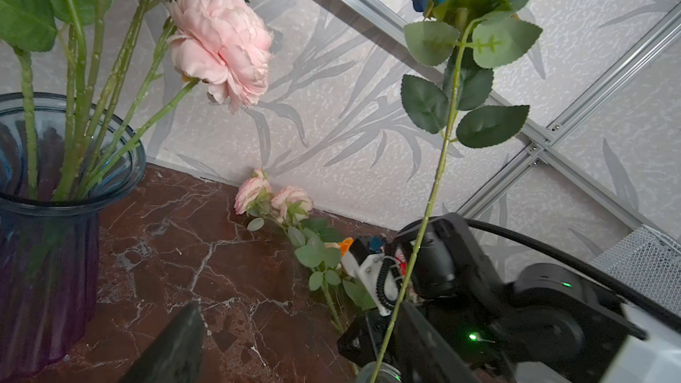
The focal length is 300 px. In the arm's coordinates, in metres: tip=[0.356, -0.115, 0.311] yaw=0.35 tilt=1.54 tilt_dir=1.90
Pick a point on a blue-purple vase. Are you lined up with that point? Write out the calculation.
Blue-purple vase: at (27, 244)
Where the gripper would land if lowered vertically: below the image
Gap right in the image ≈ -0.119 m
Gap up in the image ≈ 0.088 m
Image right, in the arm's axes = (cos(yaw), sin(yaw)) = (cos(0.35), sin(0.35)) = (0.939, 0.343)
Image up, in the arm's axes = (-sin(yaw), cos(yaw)) = (-0.343, 0.939)
Move = gap right × image right + gap up × image up = -0.119 × (0.939, 0.343) + 0.088 × (-0.343, 0.939) = (-0.142, 0.042) m
Goal = tip + move = (0.356, -0.115) + (-0.142, 0.042) = (0.214, -0.073) m
Length of the move = √((-0.142)² + 0.042²) = 0.148 m
Lined up (within 0.02 m)? 0.148 ≥ 0.02, so no
